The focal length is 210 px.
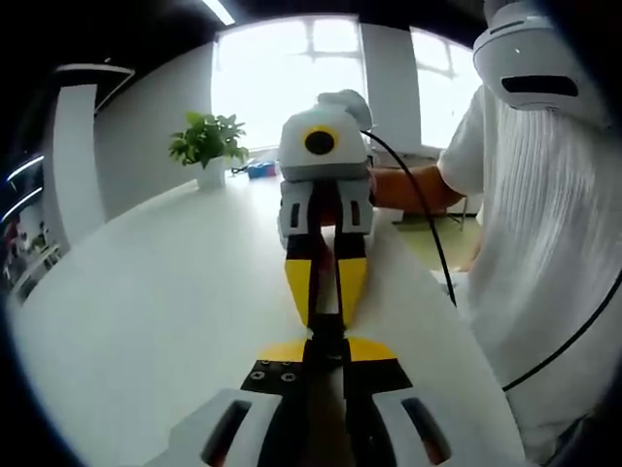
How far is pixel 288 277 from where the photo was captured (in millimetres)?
153

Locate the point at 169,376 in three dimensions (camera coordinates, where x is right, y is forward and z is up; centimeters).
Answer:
(-10.7, 9.3, -9.3)

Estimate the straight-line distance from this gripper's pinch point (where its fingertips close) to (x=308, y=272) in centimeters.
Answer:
4.1

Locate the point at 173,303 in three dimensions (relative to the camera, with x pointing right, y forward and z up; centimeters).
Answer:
(-14.8, 16.3, -5.9)

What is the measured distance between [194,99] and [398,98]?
2.169 m

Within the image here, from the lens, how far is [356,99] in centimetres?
16.4

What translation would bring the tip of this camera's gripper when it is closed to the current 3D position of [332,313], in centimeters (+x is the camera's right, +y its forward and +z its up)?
(1.1, 2.2, -0.1)

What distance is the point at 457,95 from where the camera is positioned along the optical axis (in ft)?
5.064

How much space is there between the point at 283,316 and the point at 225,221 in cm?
27.4

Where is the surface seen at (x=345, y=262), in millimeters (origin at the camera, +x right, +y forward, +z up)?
(18, 153, -13)

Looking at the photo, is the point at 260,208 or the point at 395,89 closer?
the point at 260,208

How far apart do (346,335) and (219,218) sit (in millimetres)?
352

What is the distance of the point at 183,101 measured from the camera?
1458mm

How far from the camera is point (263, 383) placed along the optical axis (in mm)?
66

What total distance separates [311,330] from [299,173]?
0.135 m

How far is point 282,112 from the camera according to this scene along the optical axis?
1823mm

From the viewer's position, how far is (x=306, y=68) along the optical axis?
157.8 centimetres

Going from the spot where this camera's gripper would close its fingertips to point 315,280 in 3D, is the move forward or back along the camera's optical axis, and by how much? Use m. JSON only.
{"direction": "forward", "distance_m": 0.034}

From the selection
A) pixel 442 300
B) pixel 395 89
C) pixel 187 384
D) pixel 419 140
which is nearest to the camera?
pixel 187 384

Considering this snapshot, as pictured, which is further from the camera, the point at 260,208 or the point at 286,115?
the point at 286,115

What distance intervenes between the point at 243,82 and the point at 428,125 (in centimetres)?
207.3

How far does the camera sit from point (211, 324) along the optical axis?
0.469 feet

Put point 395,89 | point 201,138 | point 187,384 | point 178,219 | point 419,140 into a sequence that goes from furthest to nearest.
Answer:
point 419,140 > point 395,89 > point 201,138 > point 178,219 > point 187,384

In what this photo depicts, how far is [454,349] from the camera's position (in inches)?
4.20

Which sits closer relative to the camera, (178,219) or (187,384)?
(187,384)

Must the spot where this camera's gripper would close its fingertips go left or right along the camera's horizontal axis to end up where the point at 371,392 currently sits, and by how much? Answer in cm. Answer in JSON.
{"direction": "right", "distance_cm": 2.1}

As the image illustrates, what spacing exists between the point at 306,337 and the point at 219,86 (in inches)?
101.36
